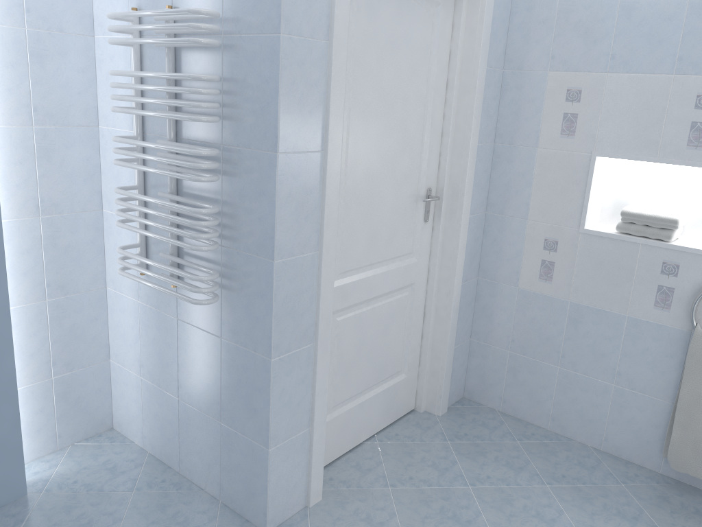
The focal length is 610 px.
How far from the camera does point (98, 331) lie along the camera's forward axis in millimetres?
2585

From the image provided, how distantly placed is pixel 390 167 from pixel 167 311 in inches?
41.0

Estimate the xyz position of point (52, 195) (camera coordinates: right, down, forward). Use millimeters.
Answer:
(-1134, -259, 2310)

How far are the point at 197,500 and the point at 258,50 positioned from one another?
1.64 meters

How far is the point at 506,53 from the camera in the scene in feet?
9.12

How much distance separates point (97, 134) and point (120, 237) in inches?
16.2

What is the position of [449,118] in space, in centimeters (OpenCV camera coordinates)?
(43, -64, 268)

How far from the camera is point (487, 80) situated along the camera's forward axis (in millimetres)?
2708

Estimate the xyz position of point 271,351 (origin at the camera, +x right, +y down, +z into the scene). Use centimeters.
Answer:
(-26, 29, 197)

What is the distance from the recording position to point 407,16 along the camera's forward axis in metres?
2.34

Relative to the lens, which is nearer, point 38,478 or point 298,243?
point 298,243

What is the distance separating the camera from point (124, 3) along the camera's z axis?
215cm

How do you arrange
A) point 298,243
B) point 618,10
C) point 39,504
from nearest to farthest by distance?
point 298,243 → point 39,504 → point 618,10

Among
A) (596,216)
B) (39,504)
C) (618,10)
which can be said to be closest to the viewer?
(39,504)

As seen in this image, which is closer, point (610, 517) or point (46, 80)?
point (46, 80)

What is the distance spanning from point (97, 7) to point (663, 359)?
2.66m

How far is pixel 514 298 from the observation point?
9.72 ft

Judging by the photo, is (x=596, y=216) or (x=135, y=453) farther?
(x=596, y=216)

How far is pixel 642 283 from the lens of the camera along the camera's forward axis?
2581 mm

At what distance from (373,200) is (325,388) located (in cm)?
76

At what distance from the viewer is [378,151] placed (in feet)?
7.81

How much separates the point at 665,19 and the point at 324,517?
7.57ft

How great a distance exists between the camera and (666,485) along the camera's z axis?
102 inches
